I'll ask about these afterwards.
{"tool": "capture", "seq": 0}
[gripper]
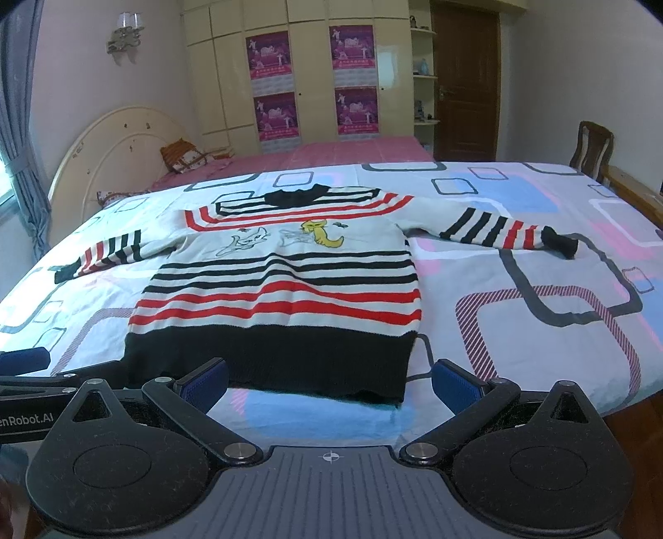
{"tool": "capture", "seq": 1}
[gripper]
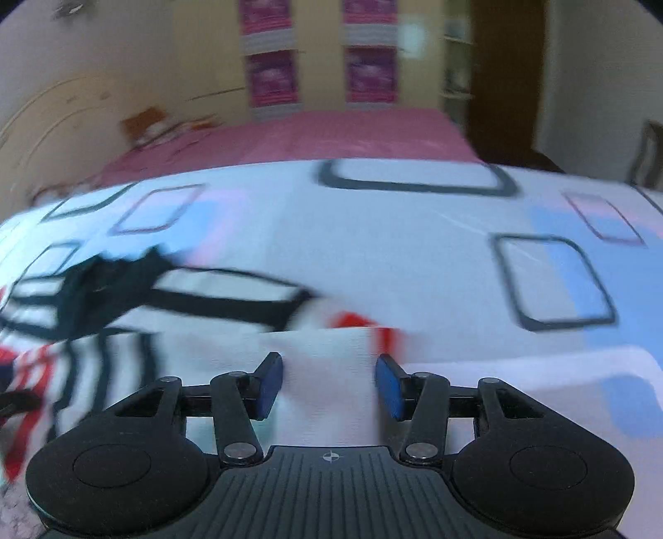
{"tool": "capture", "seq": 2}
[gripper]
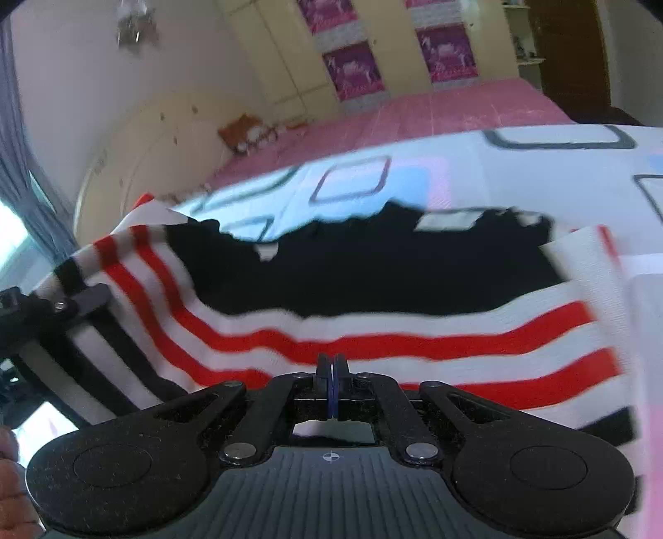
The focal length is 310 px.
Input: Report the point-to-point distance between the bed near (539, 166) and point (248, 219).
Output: Best guess: 0.39m.
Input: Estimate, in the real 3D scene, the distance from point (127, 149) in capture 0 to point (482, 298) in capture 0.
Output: Best guess: 1.93m.
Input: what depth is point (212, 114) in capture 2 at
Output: 1.57m from the camera.
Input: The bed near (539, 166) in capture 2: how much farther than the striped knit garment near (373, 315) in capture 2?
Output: The gap is 0.07m.
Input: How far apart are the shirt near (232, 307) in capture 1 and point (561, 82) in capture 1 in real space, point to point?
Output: roughly 3.15m
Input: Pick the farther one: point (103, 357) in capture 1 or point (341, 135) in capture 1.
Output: I'd go with point (341, 135) in capture 1.
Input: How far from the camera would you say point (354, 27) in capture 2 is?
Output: About 1.60m.
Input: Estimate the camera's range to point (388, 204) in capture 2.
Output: Depth: 0.30m.
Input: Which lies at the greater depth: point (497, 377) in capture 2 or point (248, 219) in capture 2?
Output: Point (248, 219) in capture 2, by depth.
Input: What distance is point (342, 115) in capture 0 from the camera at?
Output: Point (342, 115) in capture 0 sits about 2.42m away.
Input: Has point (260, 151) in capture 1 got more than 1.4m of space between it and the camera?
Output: no
